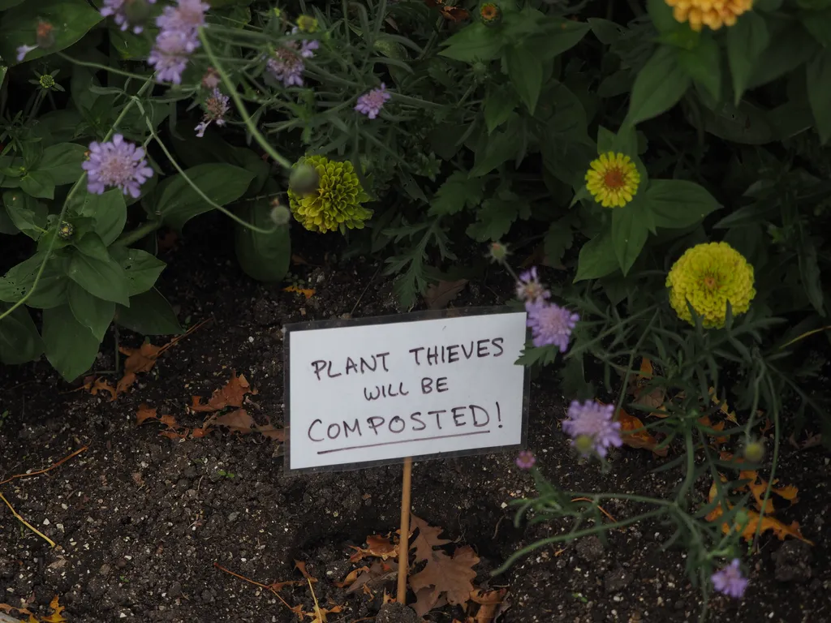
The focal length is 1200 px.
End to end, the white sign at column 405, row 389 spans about 0.201 meters.
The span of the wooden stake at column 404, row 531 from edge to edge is 0.007 meters.
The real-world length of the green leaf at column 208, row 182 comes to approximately 0.095 meters.
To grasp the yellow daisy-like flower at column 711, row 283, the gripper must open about 0.065 meters.
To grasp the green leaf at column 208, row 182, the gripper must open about 0.043 meters.
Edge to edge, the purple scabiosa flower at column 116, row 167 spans 0.052 meters.
